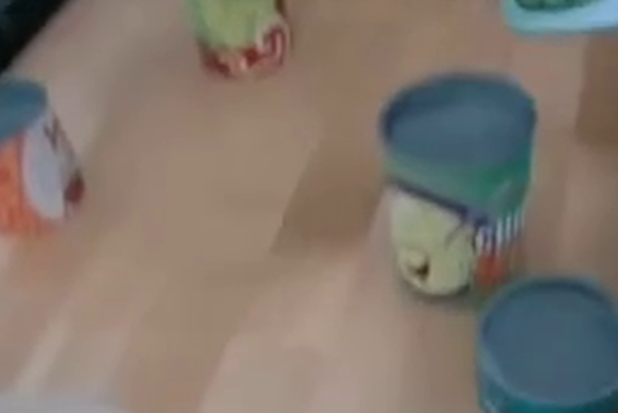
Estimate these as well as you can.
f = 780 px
Input: If this photo were printed on clear film and viewed from the front, would the green can at column 459, row 121 be on the right or left of the small teal can at column 561, row 348?
(A) left (B) right
Output: A
Input: Of the two ends of the x-interval covering the small teal can at column 561, row 348 and the green can at column 459, row 121, which, right or left, is set by the small teal can at column 561, row 348?
(A) left (B) right
Output: B
Input: If you slide a card upward over the picture from the bottom, which of the green can at column 459, row 121 or the small teal can at column 561, row 348 disappears later?
(A) the small teal can (B) the green can
Output: B
